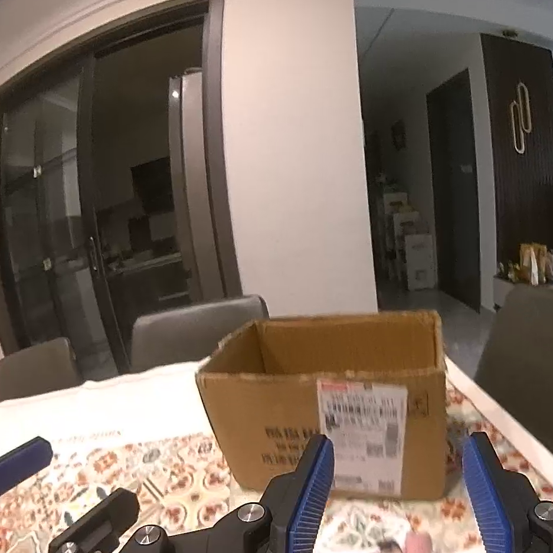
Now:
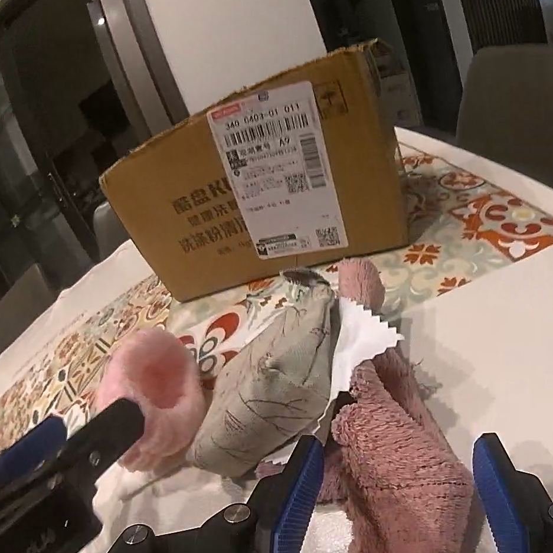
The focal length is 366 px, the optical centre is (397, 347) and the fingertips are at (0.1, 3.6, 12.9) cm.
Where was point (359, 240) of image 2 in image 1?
[408, 492]
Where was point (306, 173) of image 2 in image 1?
[384, 446]
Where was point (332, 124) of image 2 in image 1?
[414, 421]
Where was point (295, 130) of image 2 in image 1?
[385, 418]
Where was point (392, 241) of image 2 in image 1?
[432, 495]
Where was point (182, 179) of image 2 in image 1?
[279, 416]
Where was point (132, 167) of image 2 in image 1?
[235, 387]
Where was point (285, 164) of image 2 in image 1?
[370, 436]
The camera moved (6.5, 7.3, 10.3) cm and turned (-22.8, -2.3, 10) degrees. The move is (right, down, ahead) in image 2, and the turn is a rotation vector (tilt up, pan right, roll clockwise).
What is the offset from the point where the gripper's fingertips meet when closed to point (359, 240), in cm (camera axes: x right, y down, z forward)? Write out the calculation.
In image 1: (408, 492)
Lens distortion: too large to triangulate
Depth ≈ 25.6 cm
Right of the camera ≈ -2.8 cm
Down from the camera ≈ -7.8 cm
Offset = (right, down, depth) - fingertips = (-2.8, -7.8, 25.6) - (0.1, 3.6, 12.9) = (-2.9, -11.4, 12.7) cm
Would the fingertips close on that exact spot? no
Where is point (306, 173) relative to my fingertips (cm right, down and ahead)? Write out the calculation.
In image 1: (384, 446)
Lens distortion: too large to triangulate
Depth ≈ 21.3 cm
Right of the camera ≈ -5.9 cm
Down from the camera ≈ -11.3 cm
Offset = (right, down, depth) - fingertips = (-5.9, -11.3, 21.3) - (0.1, 3.6, 12.9) = (-6.0, -14.9, 8.4) cm
Would the fingertips close on that exact spot? no
